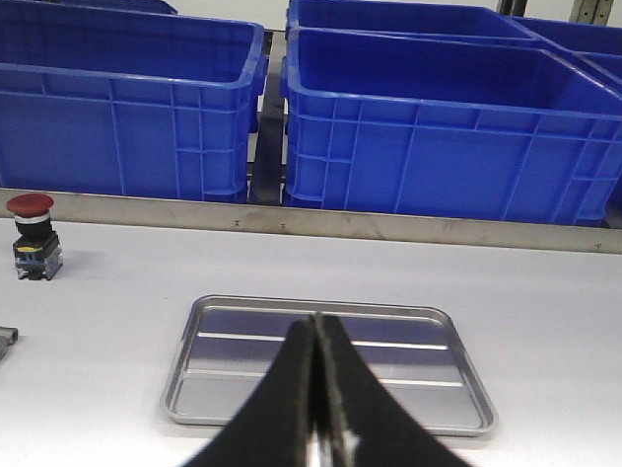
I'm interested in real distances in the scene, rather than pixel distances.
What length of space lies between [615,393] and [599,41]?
3.260 feet

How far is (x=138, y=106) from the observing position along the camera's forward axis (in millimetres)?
524

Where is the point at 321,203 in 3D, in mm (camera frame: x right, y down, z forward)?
(14, -37, 603)

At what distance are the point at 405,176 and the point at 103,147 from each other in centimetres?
35.2

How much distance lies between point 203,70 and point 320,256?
42.4cm

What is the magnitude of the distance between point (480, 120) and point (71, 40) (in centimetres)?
64.0

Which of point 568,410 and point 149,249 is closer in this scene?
point 568,410

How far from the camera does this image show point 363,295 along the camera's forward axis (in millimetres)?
499

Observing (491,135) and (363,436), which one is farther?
(491,135)

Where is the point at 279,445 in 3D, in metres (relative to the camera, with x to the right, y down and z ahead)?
(-0.004, 0.029, 0.067)

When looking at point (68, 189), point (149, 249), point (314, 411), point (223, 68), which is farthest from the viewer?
point (223, 68)

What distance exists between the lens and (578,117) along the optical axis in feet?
1.75

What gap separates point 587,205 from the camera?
0.61 m

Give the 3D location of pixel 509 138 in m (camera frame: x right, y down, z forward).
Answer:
(0.223, -0.107, 0.549)

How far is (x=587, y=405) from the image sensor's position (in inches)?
15.27

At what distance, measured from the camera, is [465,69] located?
822 mm

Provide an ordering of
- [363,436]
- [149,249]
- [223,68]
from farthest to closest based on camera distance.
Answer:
1. [223,68]
2. [149,249]
3. [363,436]

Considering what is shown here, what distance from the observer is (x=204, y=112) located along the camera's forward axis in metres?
0.53

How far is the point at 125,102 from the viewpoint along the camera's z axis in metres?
0.52

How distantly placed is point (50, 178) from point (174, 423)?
1.228 feet

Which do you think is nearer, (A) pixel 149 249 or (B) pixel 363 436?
(B) pixel 363 436

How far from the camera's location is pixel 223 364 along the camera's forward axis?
38.6 centimetres
